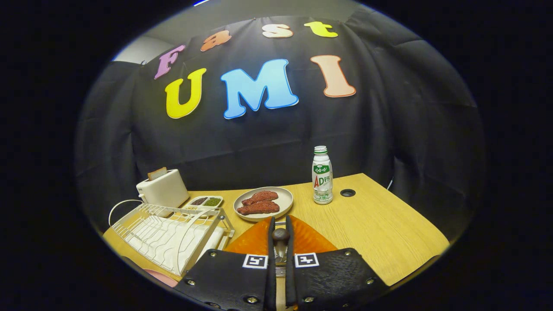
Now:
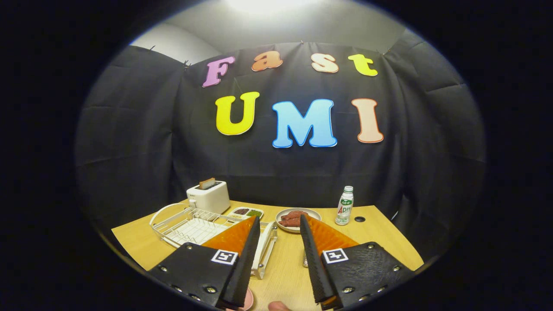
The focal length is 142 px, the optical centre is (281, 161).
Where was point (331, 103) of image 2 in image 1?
[285, 61]
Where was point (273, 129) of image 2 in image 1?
[223, 100]
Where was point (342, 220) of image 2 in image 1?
[322, 197]
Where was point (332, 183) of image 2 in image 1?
[303, 150]
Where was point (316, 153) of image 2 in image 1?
[276, 117]
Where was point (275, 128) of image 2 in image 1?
[225, 99]
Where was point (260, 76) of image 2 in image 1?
[209, 54]
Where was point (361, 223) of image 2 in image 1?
[351, 199]
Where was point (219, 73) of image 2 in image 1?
[169, 62]
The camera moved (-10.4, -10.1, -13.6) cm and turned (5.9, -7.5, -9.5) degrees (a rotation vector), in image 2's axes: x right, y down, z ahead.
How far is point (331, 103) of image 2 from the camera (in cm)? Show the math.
In image 1: (285, 61)
Lens distortion: too large to triangulate
Depth ≈ 69.4 cm
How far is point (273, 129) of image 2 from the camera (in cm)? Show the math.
In image 1: (223, 100)
Lens distortion: too large to triangulate
Depth ≈ 76.6 cm
